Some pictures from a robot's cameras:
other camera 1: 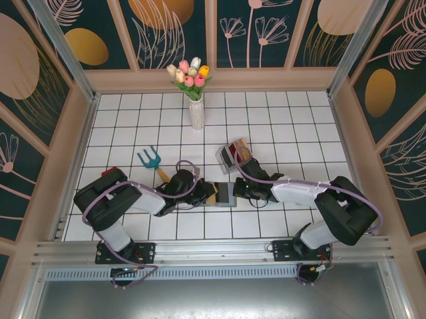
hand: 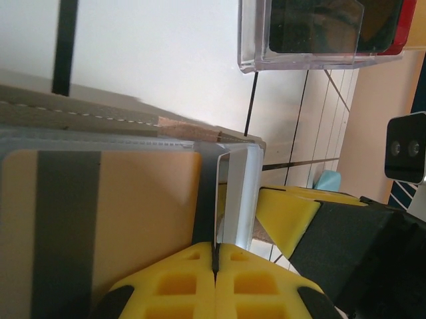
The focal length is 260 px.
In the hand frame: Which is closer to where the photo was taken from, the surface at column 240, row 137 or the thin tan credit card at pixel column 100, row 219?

thin tan credit card at pixel column 100, row 219

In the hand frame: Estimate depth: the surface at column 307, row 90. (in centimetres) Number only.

23.1

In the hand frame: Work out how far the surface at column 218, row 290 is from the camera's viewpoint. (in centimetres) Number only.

6.1

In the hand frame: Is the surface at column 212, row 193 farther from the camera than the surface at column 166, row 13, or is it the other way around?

surface at column 212, row 193

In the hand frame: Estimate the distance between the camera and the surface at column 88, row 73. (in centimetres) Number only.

6.2

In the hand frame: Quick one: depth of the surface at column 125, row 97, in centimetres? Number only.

7.3

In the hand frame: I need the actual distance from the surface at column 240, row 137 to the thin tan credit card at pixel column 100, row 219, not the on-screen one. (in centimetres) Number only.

8.9

